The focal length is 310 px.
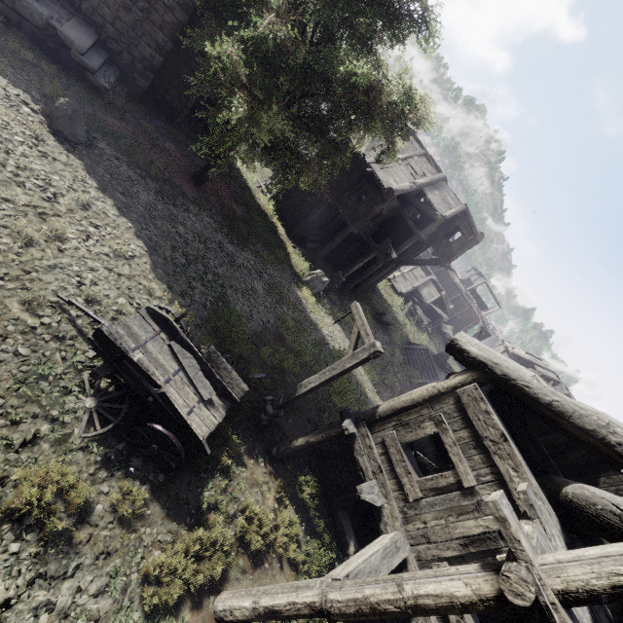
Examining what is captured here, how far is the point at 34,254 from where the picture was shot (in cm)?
655

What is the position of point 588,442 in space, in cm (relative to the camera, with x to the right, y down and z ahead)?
(448, 212, 504)

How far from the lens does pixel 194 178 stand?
573 inches

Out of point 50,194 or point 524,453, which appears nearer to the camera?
point 524,453

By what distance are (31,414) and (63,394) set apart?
54cm

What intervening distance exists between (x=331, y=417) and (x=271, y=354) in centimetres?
373

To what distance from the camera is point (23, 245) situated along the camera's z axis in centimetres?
648

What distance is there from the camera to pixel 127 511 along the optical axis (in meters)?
5.34

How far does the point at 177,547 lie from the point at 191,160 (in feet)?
51.9

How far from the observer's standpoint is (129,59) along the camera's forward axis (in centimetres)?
1377

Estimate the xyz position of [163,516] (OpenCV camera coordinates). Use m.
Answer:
(-2.74, 3.79, 5.76)

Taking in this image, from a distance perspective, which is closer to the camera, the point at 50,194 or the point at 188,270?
the point at 50,194

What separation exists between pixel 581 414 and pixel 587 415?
7 centimetres

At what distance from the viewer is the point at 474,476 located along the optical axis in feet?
19.2

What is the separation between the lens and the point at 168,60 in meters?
14.9

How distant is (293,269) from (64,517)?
1472 cm

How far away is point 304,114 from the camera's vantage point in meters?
11.5

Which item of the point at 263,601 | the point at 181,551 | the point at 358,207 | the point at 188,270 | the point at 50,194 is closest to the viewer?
the point at 263,601

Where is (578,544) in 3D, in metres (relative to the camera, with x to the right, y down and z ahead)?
(4.98, 4.35, 5.81)

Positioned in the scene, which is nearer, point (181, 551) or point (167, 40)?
point (181, 551)

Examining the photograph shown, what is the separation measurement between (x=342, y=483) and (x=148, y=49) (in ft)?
62.3

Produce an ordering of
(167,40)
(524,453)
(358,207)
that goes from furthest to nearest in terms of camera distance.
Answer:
(358,207)
(167,40)
(524,453)

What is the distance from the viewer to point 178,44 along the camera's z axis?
14.5 meters
